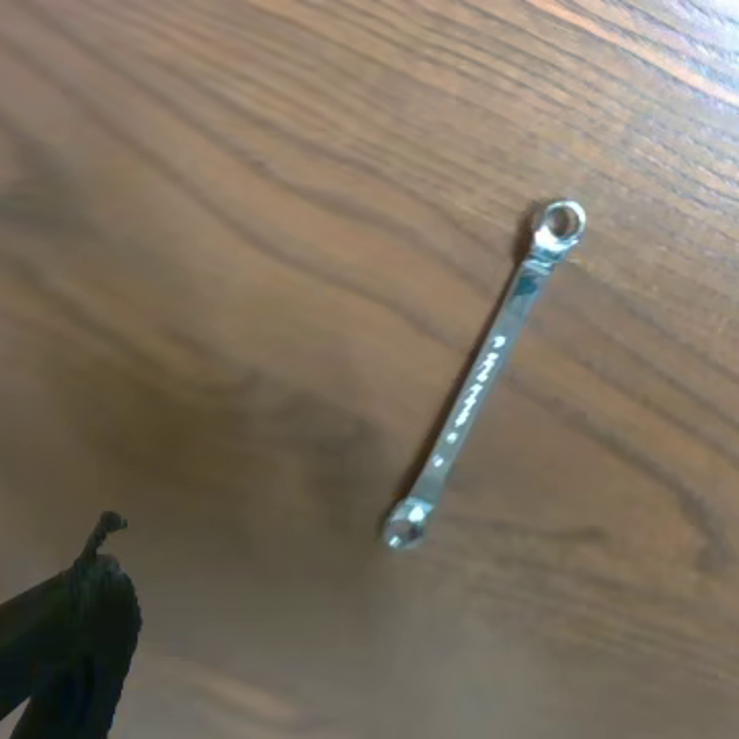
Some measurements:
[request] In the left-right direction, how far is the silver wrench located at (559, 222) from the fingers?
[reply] Measured left/right from the fingertips, the silver wrench located at (559, 222) sits 3.8 cm right.
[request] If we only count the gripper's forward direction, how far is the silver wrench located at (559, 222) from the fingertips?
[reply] Along the gripper's pointing direction, the silver wrench located at (559, 222) lies ahead of the fingertips by 16.6 cm.
